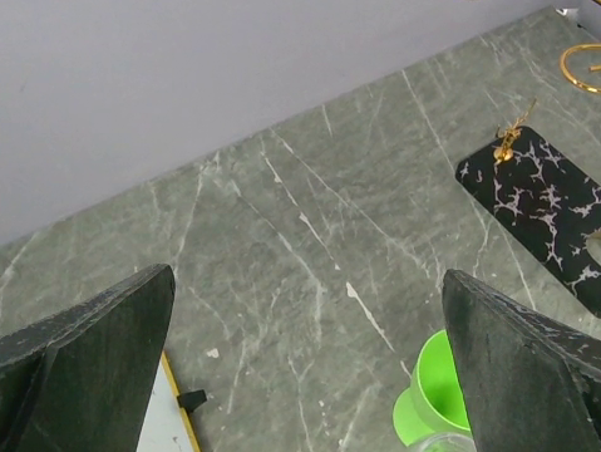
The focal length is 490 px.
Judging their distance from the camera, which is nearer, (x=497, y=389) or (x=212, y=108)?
(x=497, y=389)

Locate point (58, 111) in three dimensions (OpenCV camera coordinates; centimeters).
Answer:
(-26.7, -12.7, 54.3)

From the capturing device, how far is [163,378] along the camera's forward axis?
0.526 m

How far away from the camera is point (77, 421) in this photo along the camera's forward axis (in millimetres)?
92

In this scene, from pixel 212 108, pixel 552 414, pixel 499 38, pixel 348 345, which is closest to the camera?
pixel 552 414

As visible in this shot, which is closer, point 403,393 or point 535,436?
point 535,436

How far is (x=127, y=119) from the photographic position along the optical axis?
60.0cm

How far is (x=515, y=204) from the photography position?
2.071 feet

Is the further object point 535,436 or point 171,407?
point 171,407

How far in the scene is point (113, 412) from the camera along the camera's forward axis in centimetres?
10.9

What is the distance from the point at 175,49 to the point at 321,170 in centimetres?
25.2

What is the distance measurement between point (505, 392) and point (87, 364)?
8.3cm

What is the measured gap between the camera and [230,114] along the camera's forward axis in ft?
2.224

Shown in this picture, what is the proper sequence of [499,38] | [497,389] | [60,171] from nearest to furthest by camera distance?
1. [497,389]
2. [60,171]
3. [499,38]

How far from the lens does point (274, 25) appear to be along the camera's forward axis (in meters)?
0.598

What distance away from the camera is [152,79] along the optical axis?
57.3cm

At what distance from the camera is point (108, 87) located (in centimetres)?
55.2

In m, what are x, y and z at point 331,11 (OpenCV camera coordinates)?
(0.041, -0.276, 0.625)

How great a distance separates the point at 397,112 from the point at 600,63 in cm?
36.2

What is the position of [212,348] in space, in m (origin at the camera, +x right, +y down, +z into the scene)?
(-0.101, 0.141, 0.573)

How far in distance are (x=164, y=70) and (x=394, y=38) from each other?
0.351m

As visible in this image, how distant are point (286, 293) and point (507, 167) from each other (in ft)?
1.127

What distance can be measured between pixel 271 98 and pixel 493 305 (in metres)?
0.622
